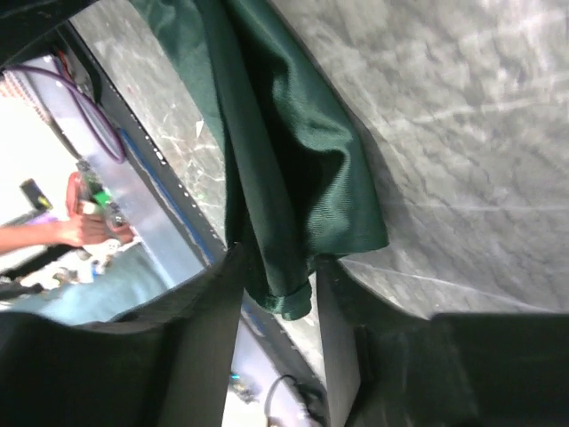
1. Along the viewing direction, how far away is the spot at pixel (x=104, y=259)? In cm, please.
90.2 cm
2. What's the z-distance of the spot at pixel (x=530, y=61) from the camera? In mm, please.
87 mm
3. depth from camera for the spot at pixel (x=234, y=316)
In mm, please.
122 mm
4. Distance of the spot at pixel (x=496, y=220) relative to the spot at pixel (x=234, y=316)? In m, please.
0.096 m
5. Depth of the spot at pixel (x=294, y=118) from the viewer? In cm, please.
14.4 cm
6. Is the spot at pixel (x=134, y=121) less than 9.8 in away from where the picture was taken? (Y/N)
N
